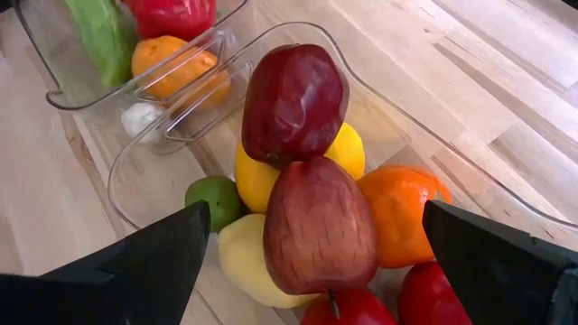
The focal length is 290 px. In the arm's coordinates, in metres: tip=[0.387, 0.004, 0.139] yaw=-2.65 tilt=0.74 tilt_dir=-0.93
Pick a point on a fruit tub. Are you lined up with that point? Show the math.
Fruit tub: at (151, 176)
Spot straight below the gripper: (326, 228)
Gap right in the image ≈ -0.173 m
Gap up in the image ≈ 0.070 m
Image right, in the arm's axes = (cos(yaw), sin(yaw)) = (cos(-2.65), sin(-2.65)) = (-0.882, -0.472)
Image up, in the arm's axes = (-sin(yaw), cos(yaw)) = (0.472, -0.882)
Move = gap right * image right + gap up * image up = -0.173 * (-0.882, -0.472) + 0.070 * (0.472, -0.882) = (0.186, 0.020) m
New position = tip + move = (0.387, 0.004) + (0.186, 0.020) = (0.573, 0.024) m
Length of the move = sqrt(0.186^2 + 0.020^2) = 0.187 m
Lined up (within 0.02 m)? 0.187 >= 0.02, so no
